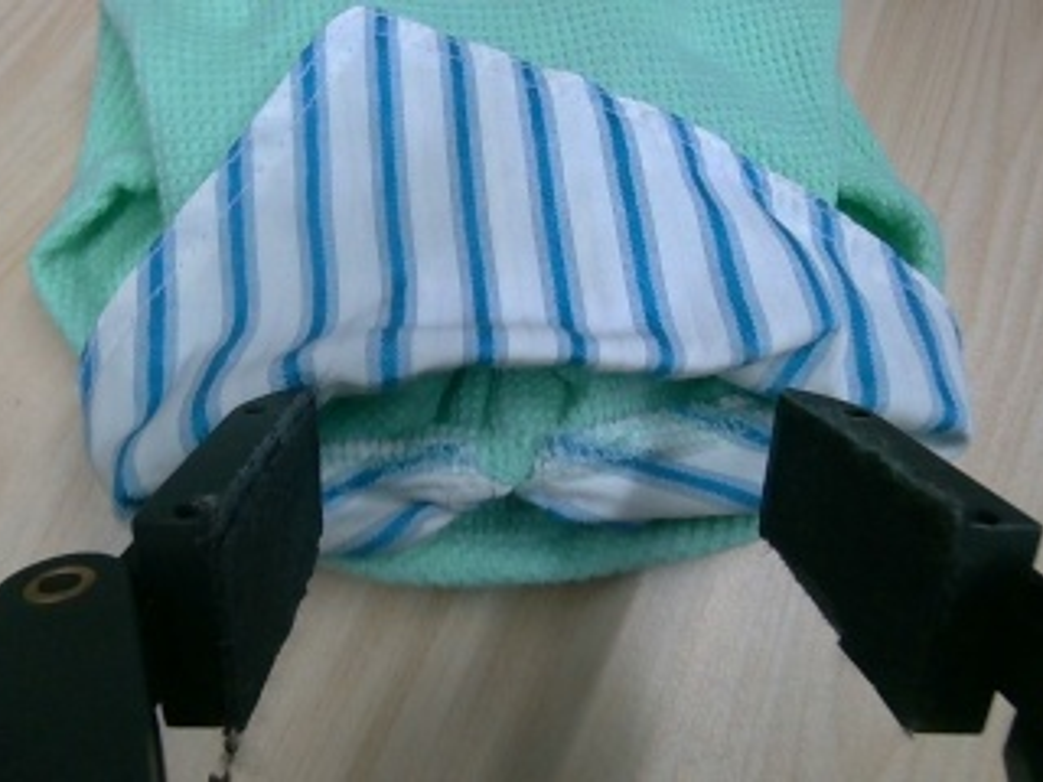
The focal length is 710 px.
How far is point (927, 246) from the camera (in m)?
0.150
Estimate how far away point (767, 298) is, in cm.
10.8
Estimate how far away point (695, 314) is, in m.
0.105
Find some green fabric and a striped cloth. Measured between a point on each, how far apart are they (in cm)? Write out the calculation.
Green fabric: at (728, 60), depth ≈ 16.3 cm
Striped cloth: at (461, 213), depth ≈ 10.9 cm
Difference in the image plane ≈ 7.8 cm
Depth difference = 16.3 - 10.9 = 5.4 cm
Total distance = √(difference in the image plane² + depth difference²) = √(7.8² + 5.4²) = 9.5 cm
